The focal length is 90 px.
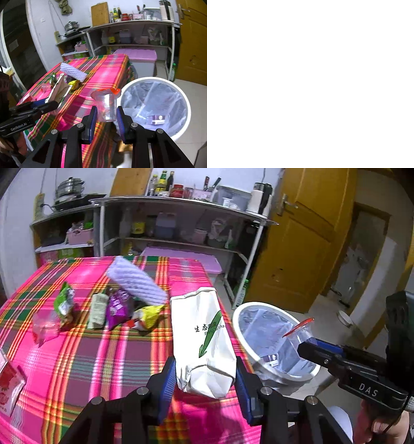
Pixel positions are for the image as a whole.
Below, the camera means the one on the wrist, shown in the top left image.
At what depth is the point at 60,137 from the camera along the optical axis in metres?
0.063

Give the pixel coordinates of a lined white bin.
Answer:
(182, 96)

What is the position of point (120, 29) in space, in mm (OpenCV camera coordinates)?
(242, -811, 1069)

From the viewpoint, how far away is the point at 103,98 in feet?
0.396

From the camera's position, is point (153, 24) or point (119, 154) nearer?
point (119, 154)

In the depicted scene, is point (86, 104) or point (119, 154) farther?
point (119, 154)

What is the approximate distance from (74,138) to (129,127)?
5.1 centimetres

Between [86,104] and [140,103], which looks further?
[140,103]

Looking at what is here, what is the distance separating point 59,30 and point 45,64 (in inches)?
27.65

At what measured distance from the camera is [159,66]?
1.151 m

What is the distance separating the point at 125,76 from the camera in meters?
0.375

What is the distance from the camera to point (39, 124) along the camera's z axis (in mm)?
201

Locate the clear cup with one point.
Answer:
[106, 106]

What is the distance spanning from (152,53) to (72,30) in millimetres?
1376

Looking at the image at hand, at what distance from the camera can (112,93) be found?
0.120 m

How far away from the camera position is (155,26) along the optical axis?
27.87 inches

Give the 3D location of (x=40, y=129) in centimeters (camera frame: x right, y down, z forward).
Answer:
(-19.3, 13.6, 18.5)

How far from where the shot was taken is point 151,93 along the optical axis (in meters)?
0.312

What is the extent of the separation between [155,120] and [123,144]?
0.215m
